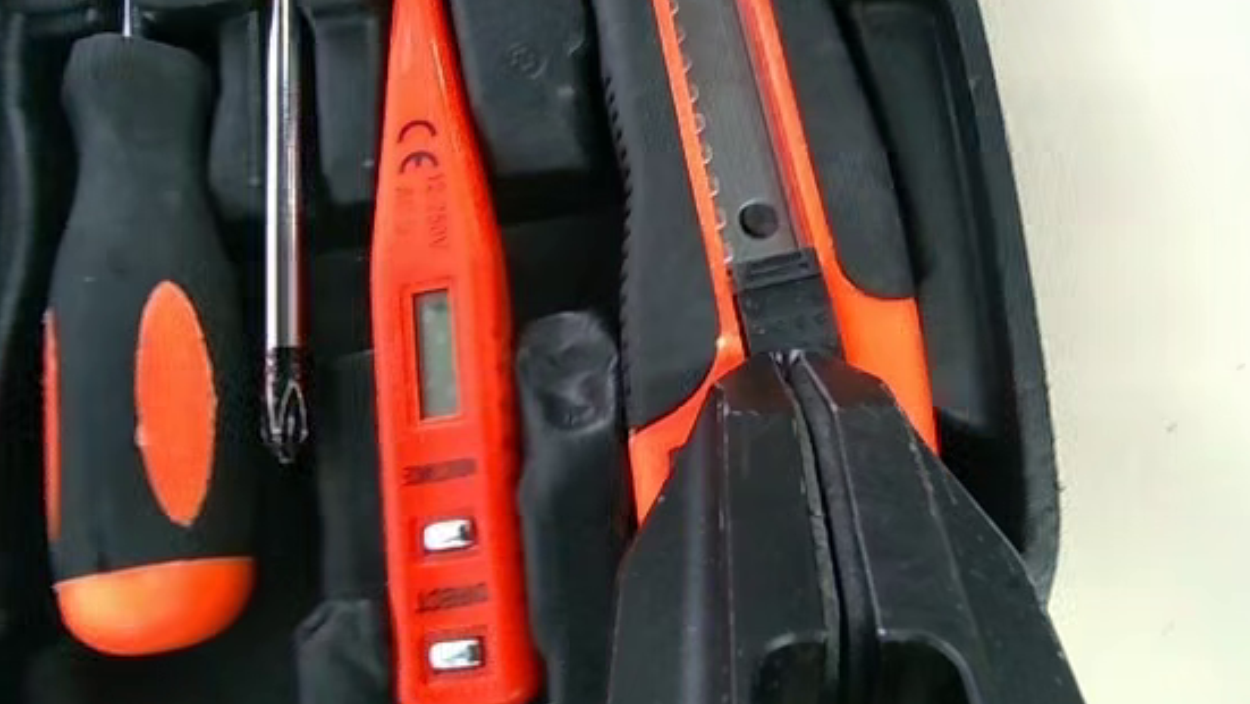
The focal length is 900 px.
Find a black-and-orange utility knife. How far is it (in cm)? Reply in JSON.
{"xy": [767, 244], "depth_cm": 11.6}
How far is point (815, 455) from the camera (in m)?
0.075
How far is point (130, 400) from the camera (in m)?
0.109
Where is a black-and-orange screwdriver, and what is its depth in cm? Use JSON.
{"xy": [466, 664], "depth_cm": 10.5}
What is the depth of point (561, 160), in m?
0.127
